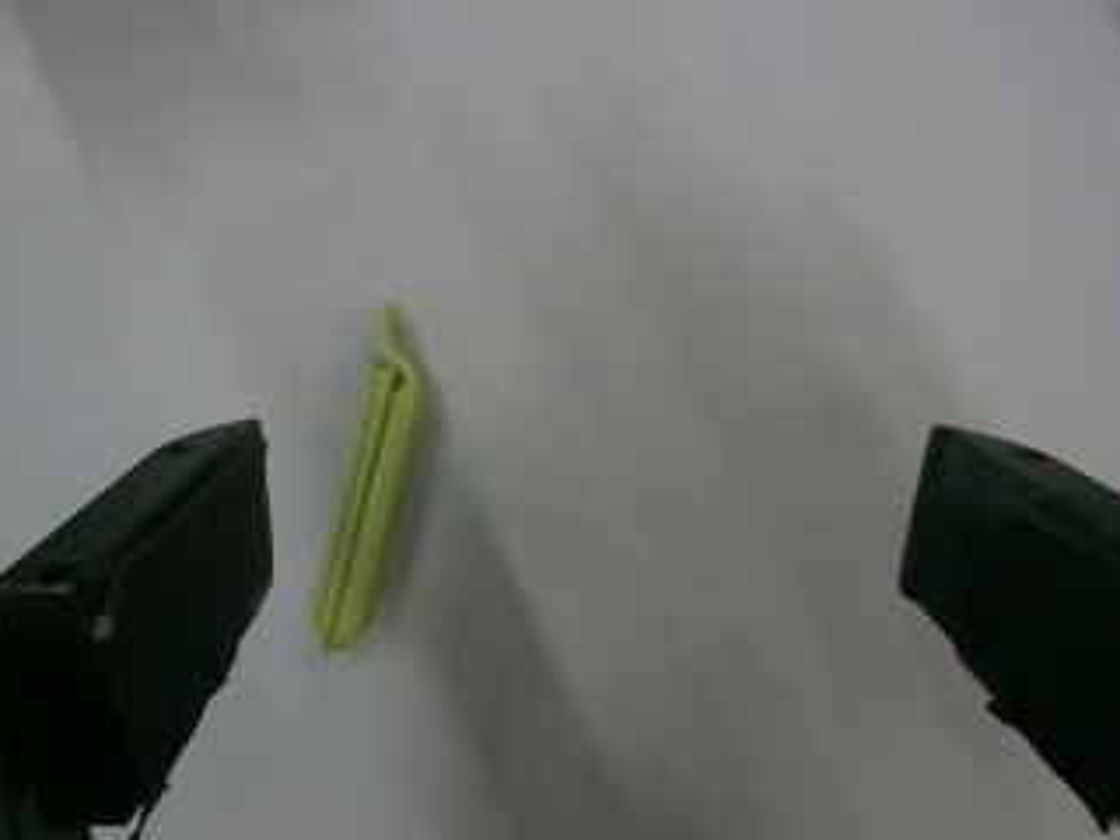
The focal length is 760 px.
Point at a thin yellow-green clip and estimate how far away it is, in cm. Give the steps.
Position in the image: (393, 383)
Edges: (336, 647), (402, 353)
Apparent size = sqrt((402 - 336)**2 + (647 - 353)**2) = 301 px
Real size ~ 5.7 cm
Distance = focal length * real size / apparent size = 760 * 5.7 / 301 = 14.4 cm
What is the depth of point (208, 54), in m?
0.18
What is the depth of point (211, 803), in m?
0.14
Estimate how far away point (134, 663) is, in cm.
6.5
